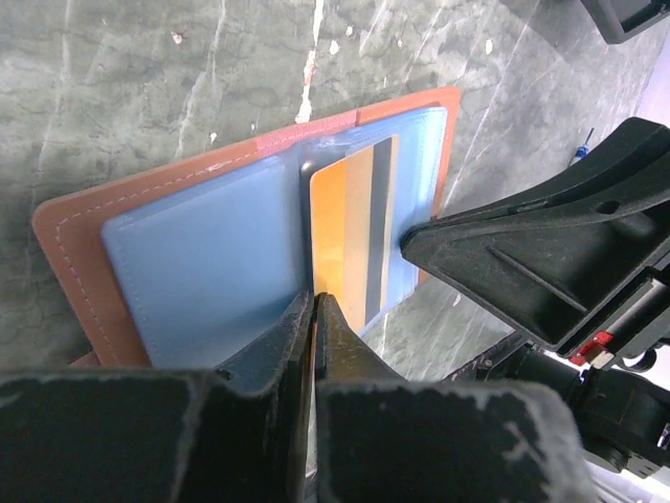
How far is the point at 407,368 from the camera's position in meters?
0.265

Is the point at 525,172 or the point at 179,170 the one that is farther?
the point at 525,172

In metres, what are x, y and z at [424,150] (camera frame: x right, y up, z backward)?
(0.038, 0.044, -0.173)

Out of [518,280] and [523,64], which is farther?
[523,64]

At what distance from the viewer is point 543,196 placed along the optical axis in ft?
0.597

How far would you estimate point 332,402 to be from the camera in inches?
1.30

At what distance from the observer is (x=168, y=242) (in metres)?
0.102

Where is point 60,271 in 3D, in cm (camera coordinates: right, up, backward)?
(-6.1, -0.4, -9.1)

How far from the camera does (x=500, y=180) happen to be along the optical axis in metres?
0.274

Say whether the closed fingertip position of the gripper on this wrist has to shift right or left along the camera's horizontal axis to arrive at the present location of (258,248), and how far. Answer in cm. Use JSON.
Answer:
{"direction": "left", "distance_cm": 2.4}

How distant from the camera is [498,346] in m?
0.410

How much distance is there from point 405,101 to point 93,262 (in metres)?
0.128

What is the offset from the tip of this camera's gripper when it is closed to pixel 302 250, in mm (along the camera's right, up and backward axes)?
(-12, 20, 8)

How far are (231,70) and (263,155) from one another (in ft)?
0.079

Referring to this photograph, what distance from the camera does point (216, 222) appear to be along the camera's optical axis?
0.364 ft

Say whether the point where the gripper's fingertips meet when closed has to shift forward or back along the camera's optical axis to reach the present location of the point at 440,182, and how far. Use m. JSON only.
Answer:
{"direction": "forward", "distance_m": 0.057}

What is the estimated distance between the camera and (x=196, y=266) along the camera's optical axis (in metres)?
0.111

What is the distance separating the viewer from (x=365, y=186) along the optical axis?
0.152m

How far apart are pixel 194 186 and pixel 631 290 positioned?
0.559 ft

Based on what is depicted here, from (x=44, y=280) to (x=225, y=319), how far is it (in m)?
0.048

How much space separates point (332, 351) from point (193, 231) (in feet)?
0.158

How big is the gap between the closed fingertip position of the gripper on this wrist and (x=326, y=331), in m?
0.046

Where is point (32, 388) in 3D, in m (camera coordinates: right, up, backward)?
(-0.025, -0.011, -0.033)

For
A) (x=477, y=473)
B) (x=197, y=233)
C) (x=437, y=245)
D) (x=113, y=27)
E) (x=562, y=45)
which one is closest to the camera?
(x=477, y=473)

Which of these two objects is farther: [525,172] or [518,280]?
[525,172]

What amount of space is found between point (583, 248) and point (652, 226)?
0.025m

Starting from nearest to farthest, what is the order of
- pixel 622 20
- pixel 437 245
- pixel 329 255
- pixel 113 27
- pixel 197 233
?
pixel 113 27 < pixel 197 233 < pixel 329 255 < pixel 437 245 < pixel 622 20
